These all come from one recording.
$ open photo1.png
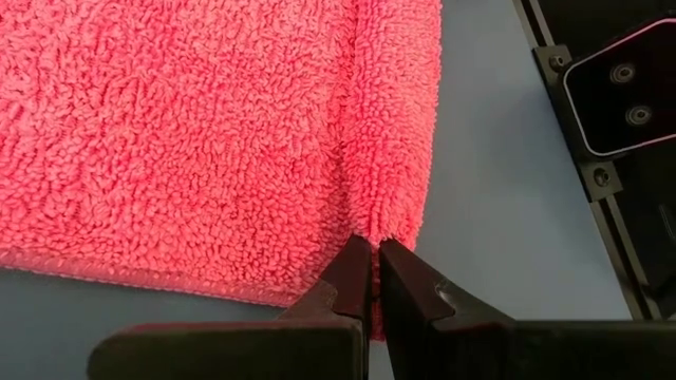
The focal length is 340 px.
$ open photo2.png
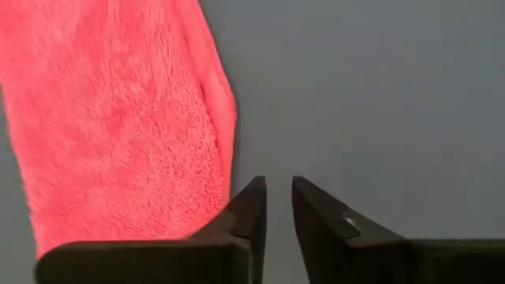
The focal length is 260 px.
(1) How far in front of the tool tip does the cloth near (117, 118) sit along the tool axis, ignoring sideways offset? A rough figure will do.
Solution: ~7 cm
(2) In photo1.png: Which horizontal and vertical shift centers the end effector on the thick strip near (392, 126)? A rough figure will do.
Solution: 1 cm to the right and 4 cm up
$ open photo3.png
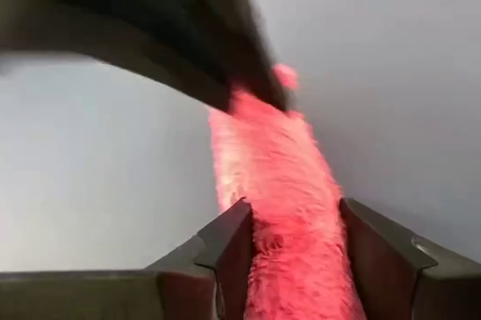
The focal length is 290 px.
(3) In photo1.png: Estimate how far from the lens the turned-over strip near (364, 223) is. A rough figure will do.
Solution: ~11 cm
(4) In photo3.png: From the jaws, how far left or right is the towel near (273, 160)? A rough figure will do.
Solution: 1 cm to the left
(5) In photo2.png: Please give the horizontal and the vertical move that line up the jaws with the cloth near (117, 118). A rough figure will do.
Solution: 10 cm to the left and 1 cm up
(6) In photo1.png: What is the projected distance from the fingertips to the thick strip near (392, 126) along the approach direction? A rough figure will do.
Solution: ~2 cm
